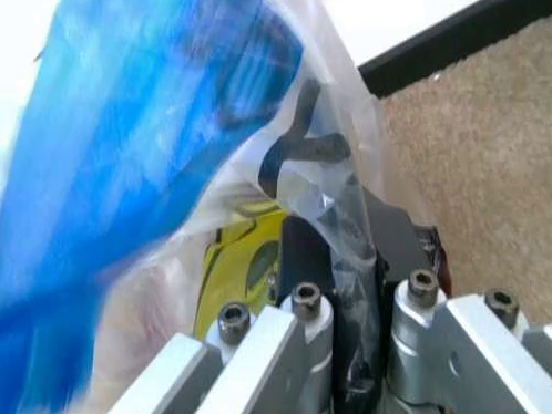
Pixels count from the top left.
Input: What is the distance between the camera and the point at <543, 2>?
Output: 36.2 centimeters
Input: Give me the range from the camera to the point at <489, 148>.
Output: 36.4 centimeters
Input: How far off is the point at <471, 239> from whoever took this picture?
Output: 34.8 centimeters
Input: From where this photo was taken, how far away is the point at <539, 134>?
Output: 33.9 centimeters
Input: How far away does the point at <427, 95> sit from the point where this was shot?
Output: 42.7 centimeters
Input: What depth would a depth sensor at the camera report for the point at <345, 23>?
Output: 39.6 centimeters
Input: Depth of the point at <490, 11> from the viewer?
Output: 37.4 centimeters
